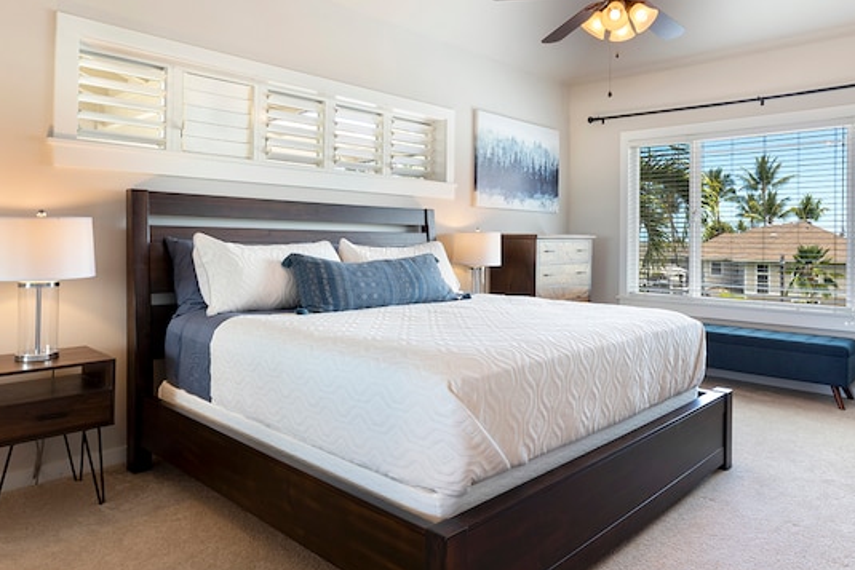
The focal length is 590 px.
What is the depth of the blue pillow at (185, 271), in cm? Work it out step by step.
Edges: (178, 237), (191, 311)
True span ~ 37.6 cm
Span in the image = sqrt((191 - 178)**2 + (311 - 237)**2) = 75 px
Distance from the camera = focal length * true span / span in the image = 590 * 37.6 / 75 = 295.8 cm
